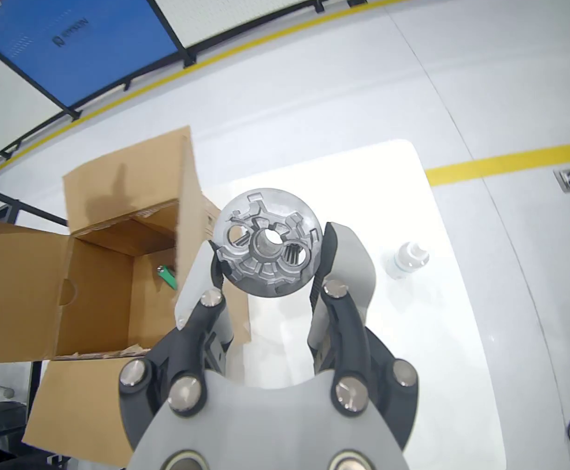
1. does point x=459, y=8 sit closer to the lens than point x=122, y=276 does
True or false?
false
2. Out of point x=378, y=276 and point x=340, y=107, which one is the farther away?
point x=340, y=107
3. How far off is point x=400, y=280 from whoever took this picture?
around 38.6 cm
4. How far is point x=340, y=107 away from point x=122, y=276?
around 139.7 cm
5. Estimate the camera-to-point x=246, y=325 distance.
around 41.0 cm
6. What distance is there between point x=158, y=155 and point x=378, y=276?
around 43.3 cm
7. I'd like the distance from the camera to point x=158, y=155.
around 36.6 cm
